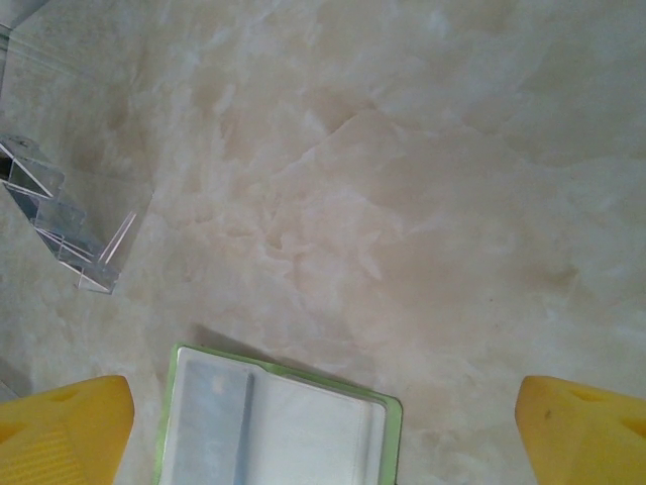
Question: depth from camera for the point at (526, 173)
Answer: Looks like 17.2 cm.

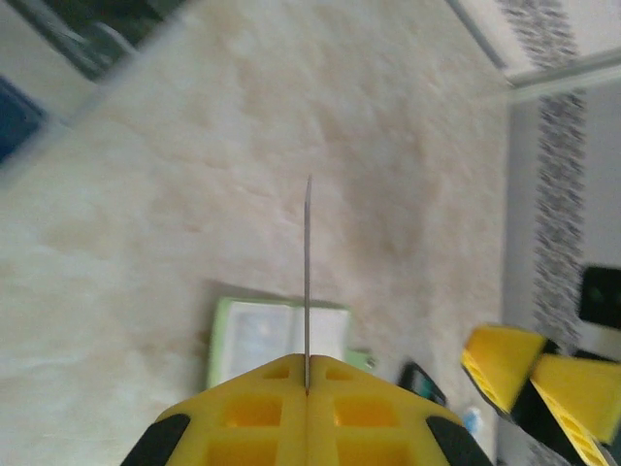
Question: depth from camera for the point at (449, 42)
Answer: Looks like 51.7 cm.

